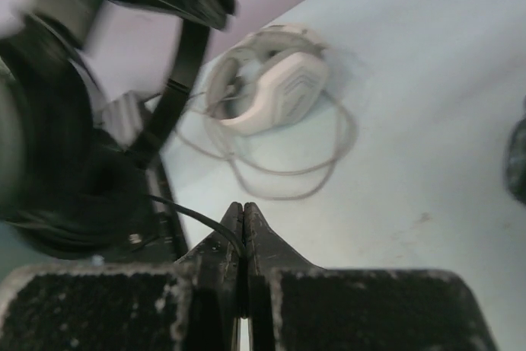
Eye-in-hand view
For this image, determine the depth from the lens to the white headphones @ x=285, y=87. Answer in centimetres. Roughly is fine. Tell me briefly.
44 centimetres or so.
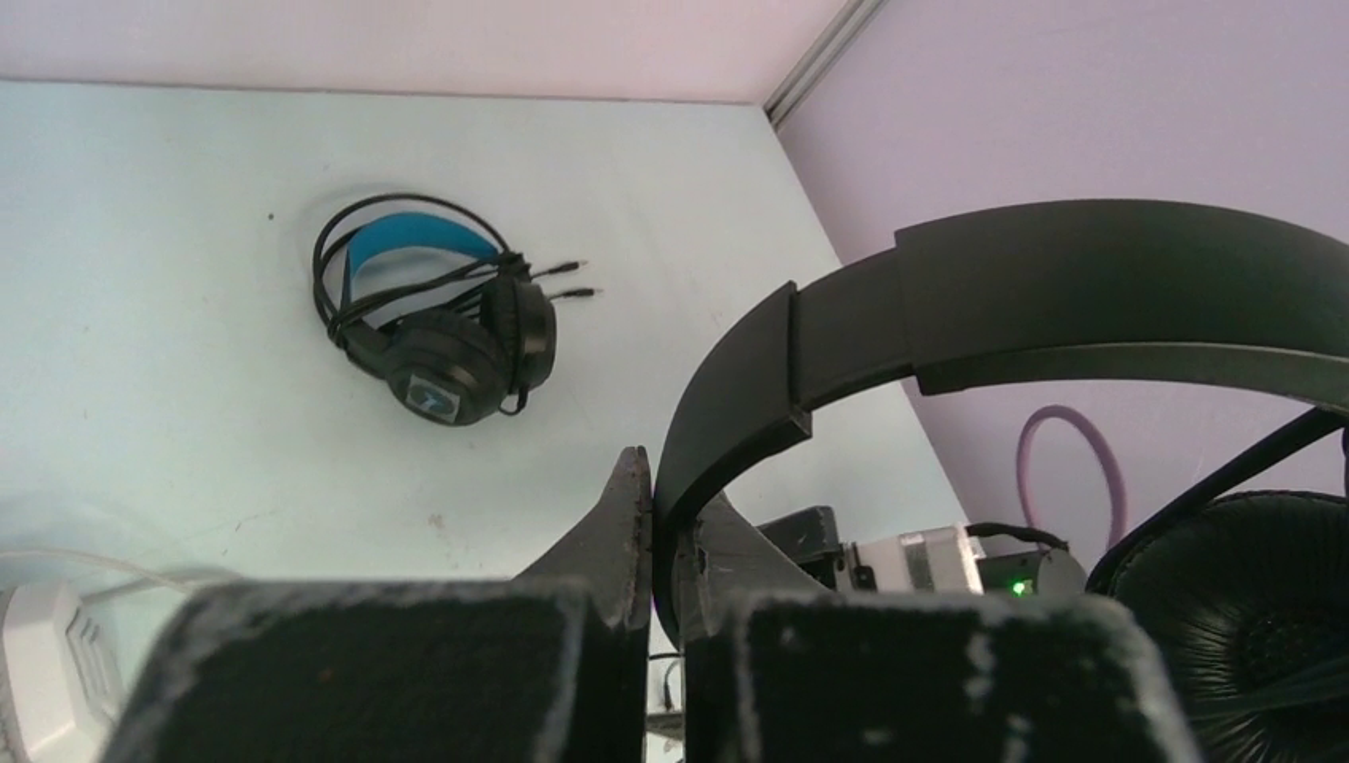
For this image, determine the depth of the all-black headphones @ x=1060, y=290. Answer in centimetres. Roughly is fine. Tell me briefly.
7 centimetres or so.
